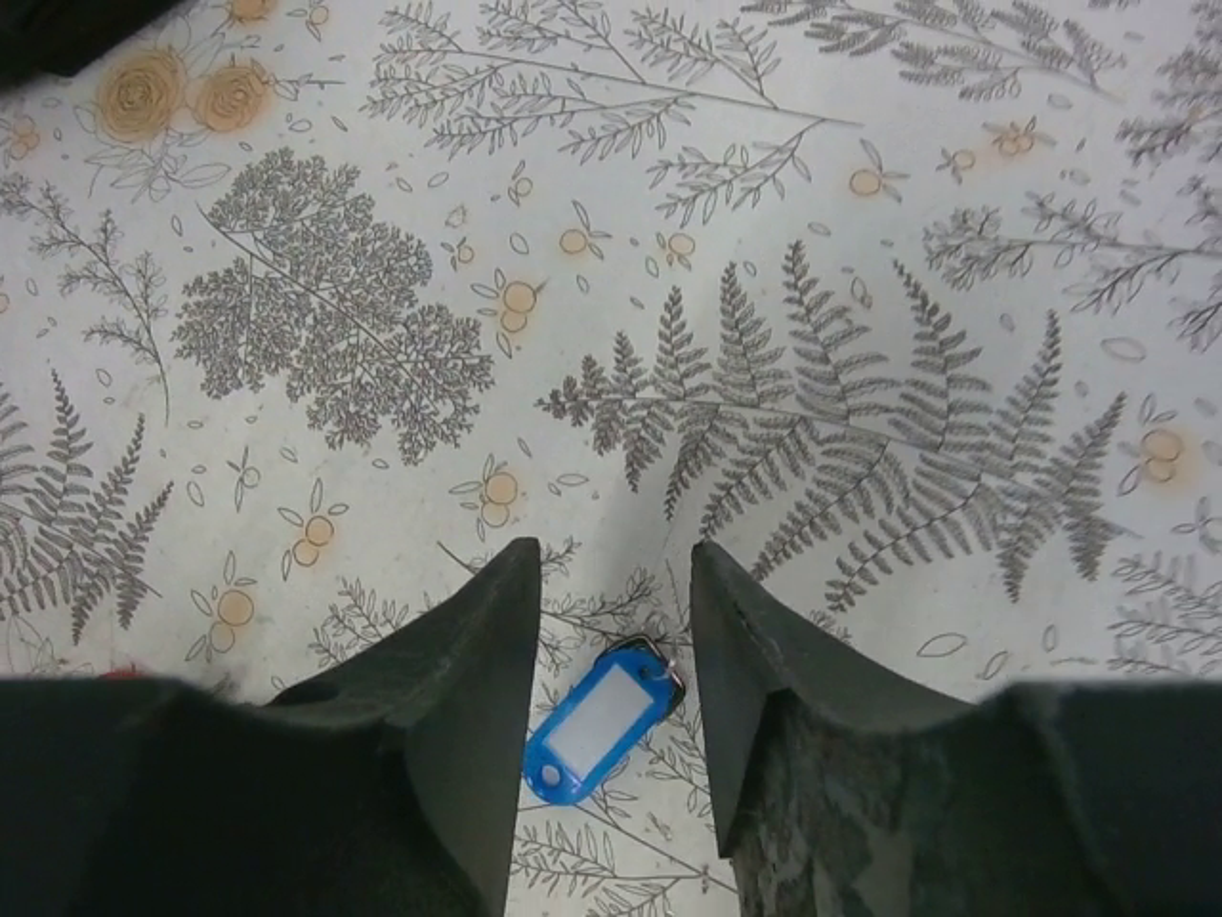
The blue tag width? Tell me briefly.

Maybe 2.1 centimeters.

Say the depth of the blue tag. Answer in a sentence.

It's about 20.3 centimeters away.

